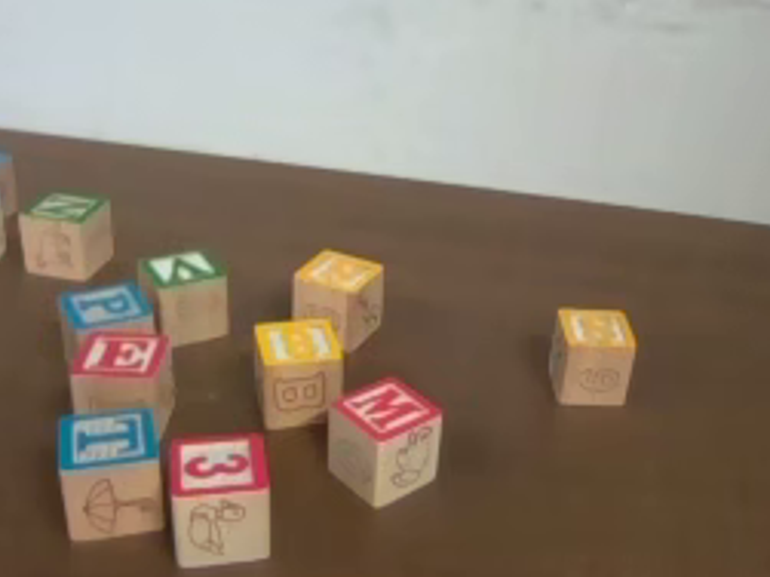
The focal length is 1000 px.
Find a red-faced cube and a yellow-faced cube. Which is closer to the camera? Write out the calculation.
Red-faced cube: at (216, 464), depth ≈ 32.5 cm
Yellow-faced cube: at (593, 357), depth ≈ 42.2 cm
Comparison: 32.5 < 42.2
Answer: red-faced cube
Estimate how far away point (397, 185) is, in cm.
61.1
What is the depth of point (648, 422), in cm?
43.0
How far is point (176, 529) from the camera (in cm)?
31.7
